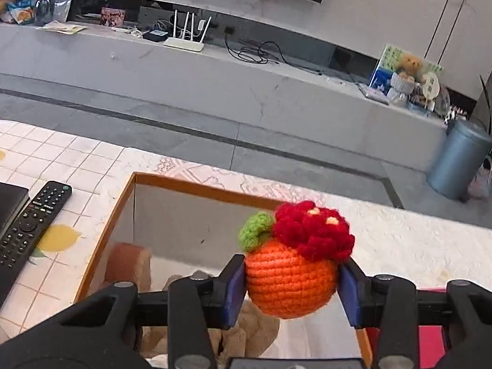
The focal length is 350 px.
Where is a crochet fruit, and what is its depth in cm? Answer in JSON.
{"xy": [295, 248], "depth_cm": 12.8}
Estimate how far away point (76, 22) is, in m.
1.554
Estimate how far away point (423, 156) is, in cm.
188.8
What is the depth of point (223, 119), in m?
1.720
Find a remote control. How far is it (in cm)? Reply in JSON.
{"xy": [6, 255], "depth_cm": 27.7}
